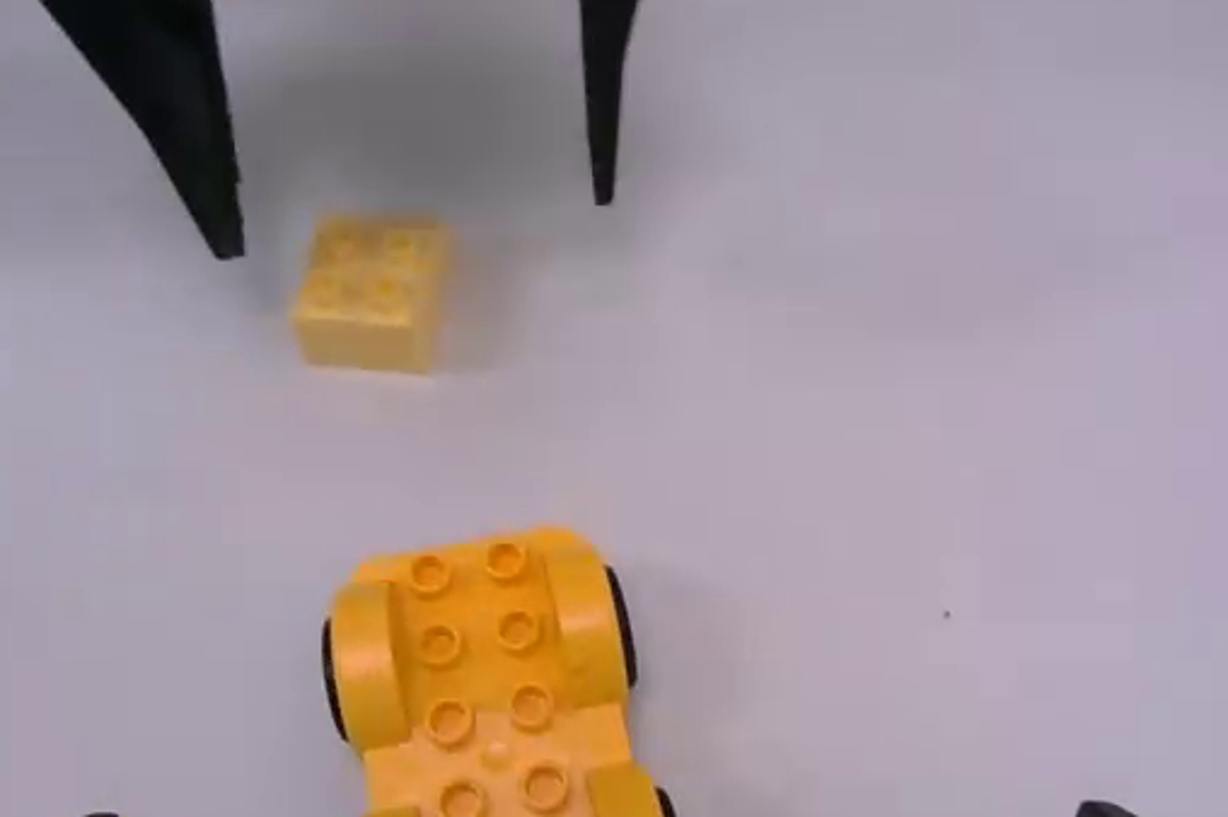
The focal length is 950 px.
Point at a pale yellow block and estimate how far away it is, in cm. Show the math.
Location: (363, 313)
Opposite edges: (363, 368), (376, 221)
Size in the image = √((376 − 363)² + (368 − 221)²) = 148 px
Real size ≈ 3.9 cm
Distance = focal length × real size ÷ size in the image = 950 × 3.9 ÷ 148 = 25.0 cm
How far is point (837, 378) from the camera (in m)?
0.249
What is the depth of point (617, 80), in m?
0.209
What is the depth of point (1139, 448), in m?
0.240
